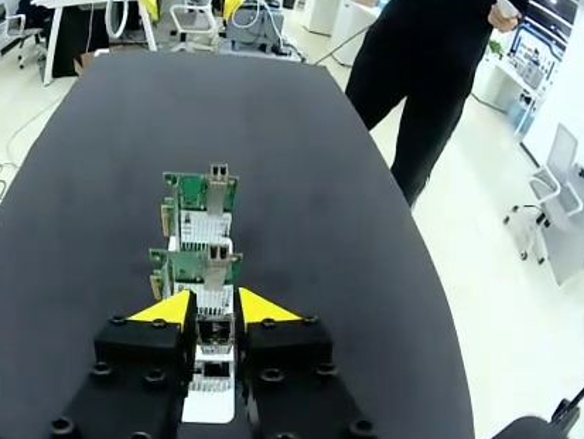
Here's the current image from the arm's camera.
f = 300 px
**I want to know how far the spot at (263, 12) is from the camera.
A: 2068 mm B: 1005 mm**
A

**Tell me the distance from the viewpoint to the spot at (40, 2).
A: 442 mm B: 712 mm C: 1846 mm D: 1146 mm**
D

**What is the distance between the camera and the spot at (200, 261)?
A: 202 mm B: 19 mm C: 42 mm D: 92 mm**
A

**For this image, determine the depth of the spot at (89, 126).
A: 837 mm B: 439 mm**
B

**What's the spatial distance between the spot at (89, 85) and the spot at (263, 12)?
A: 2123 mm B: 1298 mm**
A

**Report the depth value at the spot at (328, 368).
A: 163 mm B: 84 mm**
B

